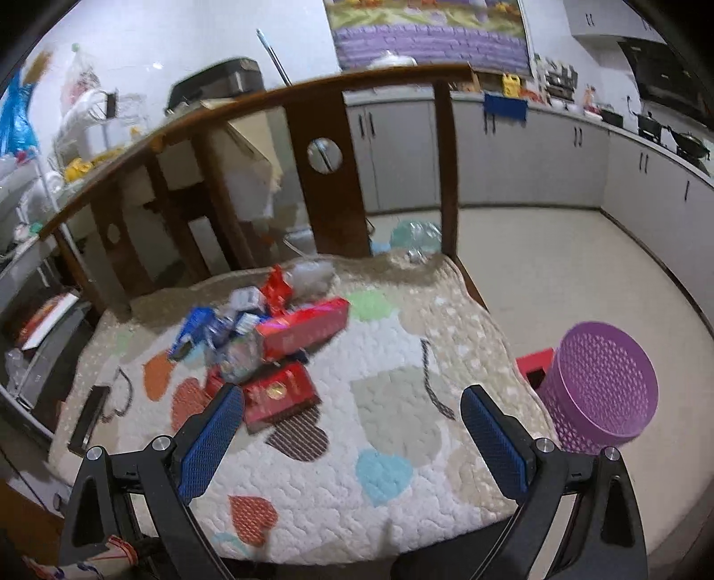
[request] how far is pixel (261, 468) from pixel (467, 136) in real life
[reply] About 173.6 cm apart.
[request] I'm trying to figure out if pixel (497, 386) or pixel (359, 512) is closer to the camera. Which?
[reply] Pixel (359, 512) is closest.
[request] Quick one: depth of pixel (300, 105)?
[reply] That's 31.7 cm.
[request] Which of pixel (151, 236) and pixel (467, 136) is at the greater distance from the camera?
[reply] It's pixel (467, 136).
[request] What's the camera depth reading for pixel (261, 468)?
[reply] Its depth is about 24.6 cm.
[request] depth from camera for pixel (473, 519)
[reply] Around 17.5 cm.
